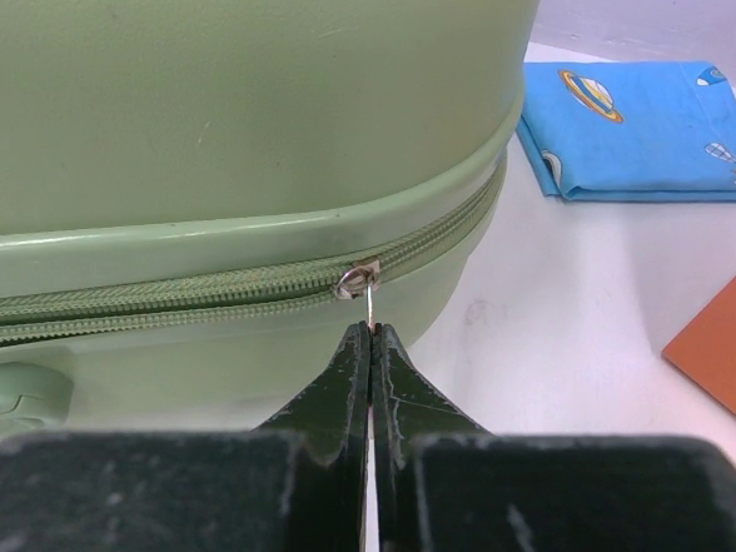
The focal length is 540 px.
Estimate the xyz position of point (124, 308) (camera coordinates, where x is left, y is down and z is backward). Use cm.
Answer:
(6.4, 0.9, -14.4)

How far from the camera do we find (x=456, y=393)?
0.860ft

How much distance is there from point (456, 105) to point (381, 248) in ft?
0.141

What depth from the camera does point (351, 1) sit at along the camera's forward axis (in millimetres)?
108

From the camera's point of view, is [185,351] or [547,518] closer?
[547,518]

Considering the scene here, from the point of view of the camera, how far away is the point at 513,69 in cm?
14.6

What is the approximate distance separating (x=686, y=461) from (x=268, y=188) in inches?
4.36

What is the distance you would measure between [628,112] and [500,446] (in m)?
0.425

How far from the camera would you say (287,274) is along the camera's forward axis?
0.476 feet

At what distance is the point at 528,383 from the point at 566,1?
1.195ft

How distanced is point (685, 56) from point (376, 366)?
0.507 meters

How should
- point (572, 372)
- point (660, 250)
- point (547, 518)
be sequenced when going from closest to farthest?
point (547, 518)
point (572, 372)
point (660, 250)

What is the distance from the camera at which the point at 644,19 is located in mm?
459

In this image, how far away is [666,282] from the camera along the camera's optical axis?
316 millimetres

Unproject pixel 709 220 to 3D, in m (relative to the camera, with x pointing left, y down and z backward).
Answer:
(-0.226, -0.036, -0.351)

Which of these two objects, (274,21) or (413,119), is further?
(413,119)

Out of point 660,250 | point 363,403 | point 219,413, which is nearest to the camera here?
point 363,403

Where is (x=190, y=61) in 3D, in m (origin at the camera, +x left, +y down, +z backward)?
(0.034, -0.042, -0.105)

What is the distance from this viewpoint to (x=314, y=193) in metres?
0.135

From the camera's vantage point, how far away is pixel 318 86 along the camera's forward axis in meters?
0.117

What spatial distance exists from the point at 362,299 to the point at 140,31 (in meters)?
0.092

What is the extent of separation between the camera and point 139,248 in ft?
0.423
